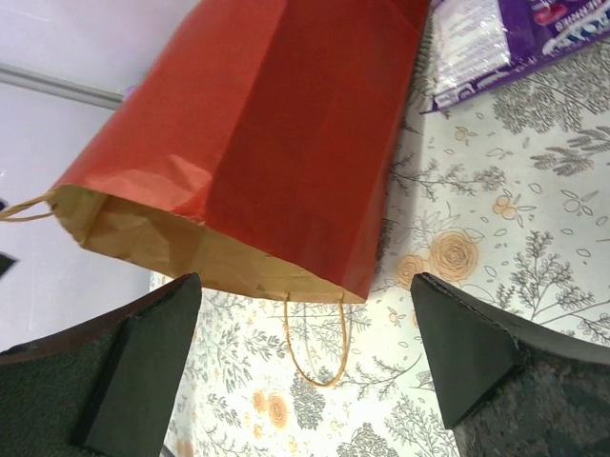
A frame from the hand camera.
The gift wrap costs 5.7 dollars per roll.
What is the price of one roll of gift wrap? One roll of gift wrap costs 5.7 dollars.
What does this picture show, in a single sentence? A red paper bag with thin cord handles lies on a white surface patterned with flowers and leaves, in front of a dark gripper, with part of a purple and white packet at the top right.
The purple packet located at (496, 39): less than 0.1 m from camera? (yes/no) no
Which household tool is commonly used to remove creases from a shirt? An iron is commonly used to remove creases from a shirt.
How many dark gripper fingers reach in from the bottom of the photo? Two dark gripper fingers reach in from the bottom.
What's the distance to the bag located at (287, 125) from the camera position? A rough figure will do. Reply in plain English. Estimated at 0.23 m.
